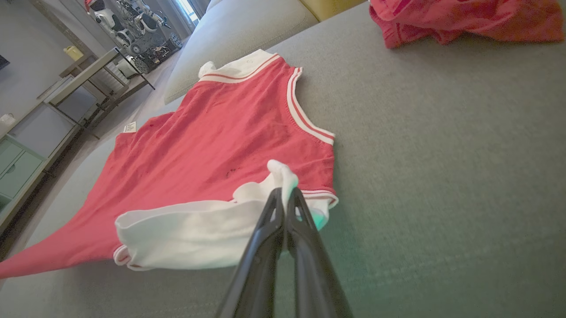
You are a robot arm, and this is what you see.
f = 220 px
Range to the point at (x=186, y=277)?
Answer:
22.2 cm
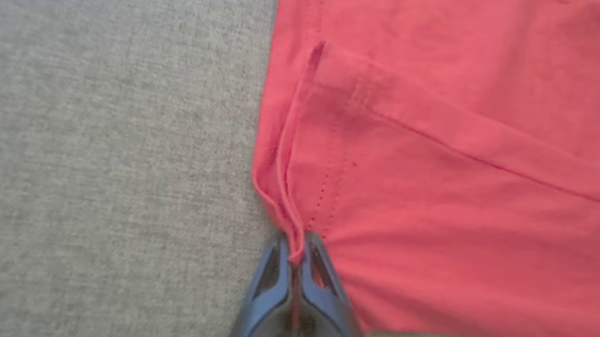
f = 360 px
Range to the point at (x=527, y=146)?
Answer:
12.9 cm
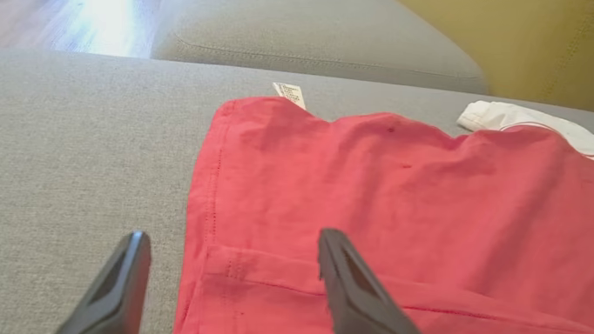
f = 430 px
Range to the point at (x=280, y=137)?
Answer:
31.6 cm
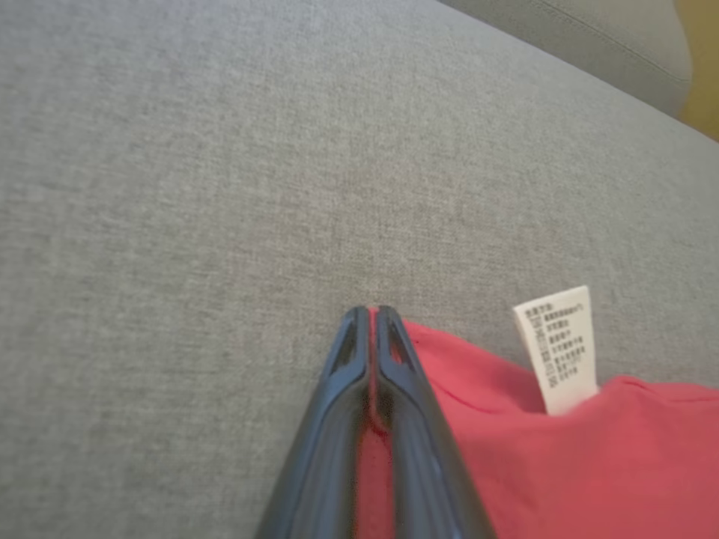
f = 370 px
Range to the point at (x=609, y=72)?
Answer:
39.1 cm
